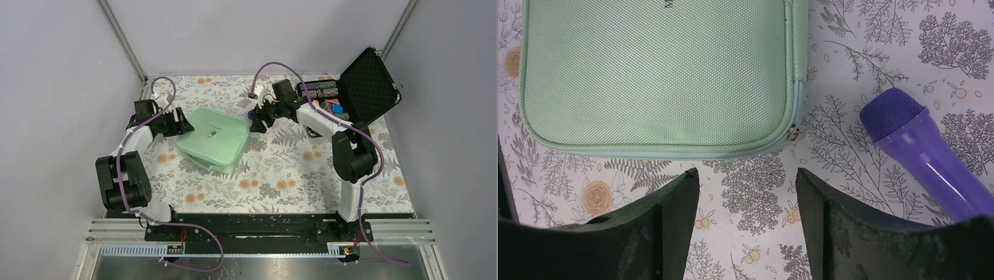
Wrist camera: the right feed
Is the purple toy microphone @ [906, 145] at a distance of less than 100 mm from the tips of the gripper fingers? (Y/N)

N

